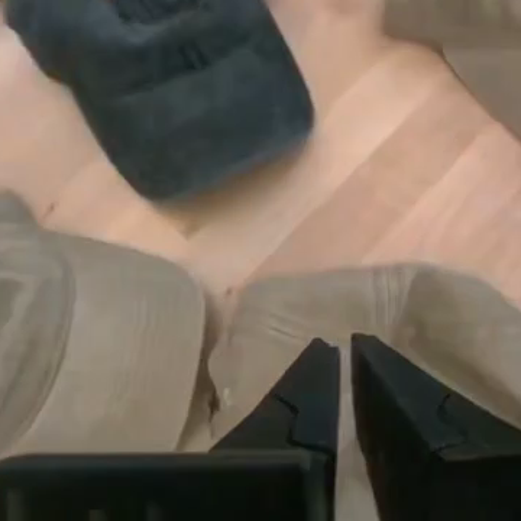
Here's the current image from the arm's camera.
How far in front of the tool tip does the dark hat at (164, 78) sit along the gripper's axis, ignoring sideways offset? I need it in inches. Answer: ~8.9 in
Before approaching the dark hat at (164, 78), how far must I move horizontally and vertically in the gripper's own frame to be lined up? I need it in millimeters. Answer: left 96 mm, then up 66 mm
